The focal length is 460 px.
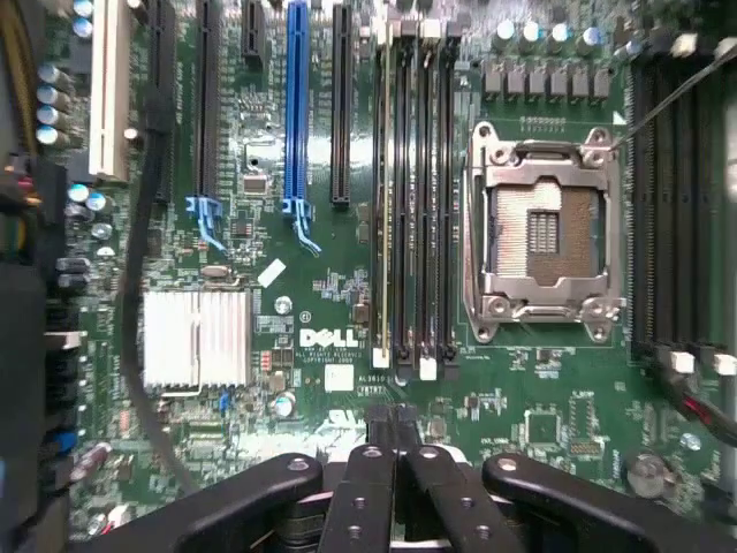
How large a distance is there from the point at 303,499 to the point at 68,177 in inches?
7.26

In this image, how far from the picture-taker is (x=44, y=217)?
186 millimetres

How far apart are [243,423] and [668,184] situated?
0.757 ft

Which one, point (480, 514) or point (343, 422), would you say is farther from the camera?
point (343, 422)

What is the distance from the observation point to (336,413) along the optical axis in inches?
8.20

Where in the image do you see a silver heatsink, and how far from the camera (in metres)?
(194, 338), 0.197 metres

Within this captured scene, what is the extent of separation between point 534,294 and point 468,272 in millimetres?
32

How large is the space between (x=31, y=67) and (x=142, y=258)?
94mm

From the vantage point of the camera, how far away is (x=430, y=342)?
0.205 m

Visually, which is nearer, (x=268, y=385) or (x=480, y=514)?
(x=480, y=514)

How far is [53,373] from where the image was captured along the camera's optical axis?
0.636ft

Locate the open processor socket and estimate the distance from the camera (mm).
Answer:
[542, 229], 213 mm

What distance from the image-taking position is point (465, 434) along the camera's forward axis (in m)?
0.211

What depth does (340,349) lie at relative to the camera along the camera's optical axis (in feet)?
0.686

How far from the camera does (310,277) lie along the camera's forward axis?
209 mm

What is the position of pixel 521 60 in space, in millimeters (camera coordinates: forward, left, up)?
(215, -74, 106)

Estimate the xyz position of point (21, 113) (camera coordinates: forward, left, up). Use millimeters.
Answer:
(194, 150, 73)

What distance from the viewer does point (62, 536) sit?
0.198 m

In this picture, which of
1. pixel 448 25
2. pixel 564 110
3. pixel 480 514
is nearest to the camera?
pixel 480 514
